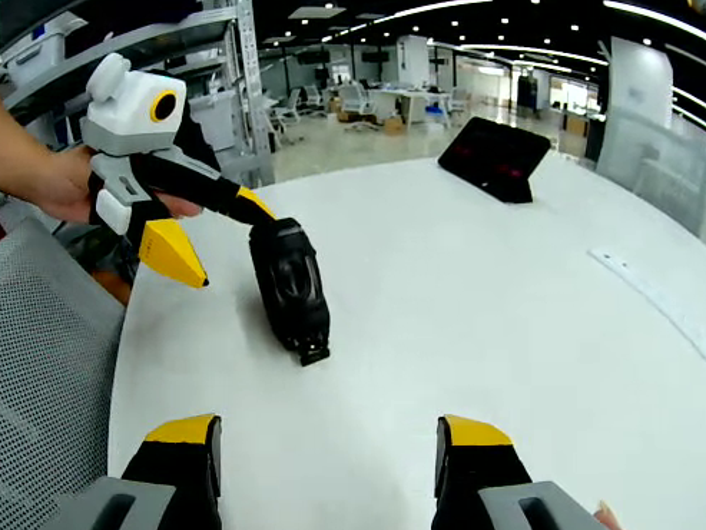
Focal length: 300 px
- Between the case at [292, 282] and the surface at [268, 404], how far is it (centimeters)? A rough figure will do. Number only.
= 9
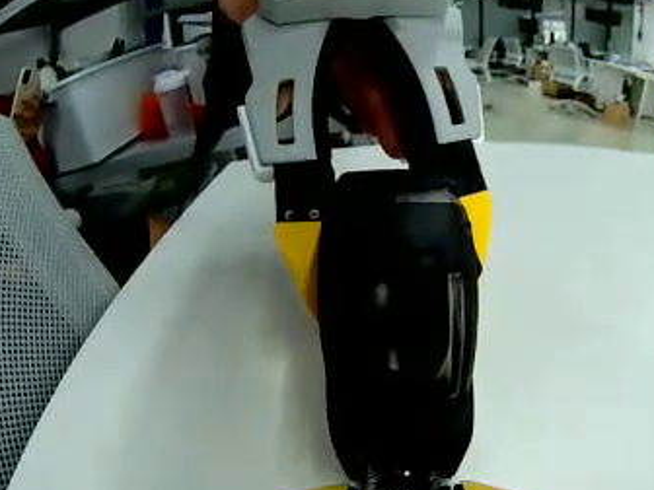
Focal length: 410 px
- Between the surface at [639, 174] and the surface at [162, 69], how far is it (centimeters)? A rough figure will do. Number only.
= 133
